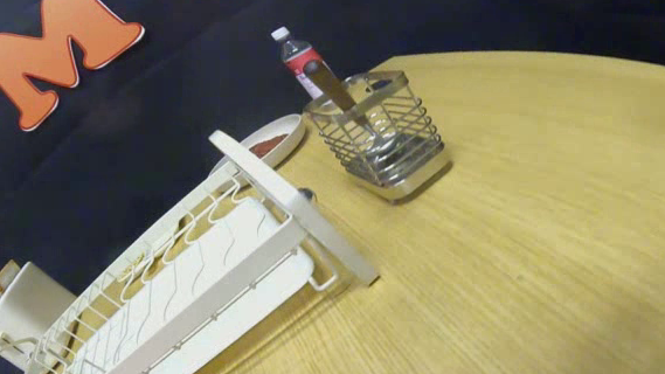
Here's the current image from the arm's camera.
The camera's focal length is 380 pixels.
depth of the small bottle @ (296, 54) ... 61.0 cm.
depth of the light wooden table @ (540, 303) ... 18.5 cm.
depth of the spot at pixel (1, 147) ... 61.8 cm.
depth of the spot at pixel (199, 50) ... 71.7 cm.
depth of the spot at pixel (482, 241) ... 25.5 cm.
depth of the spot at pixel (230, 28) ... 72.2 cm.
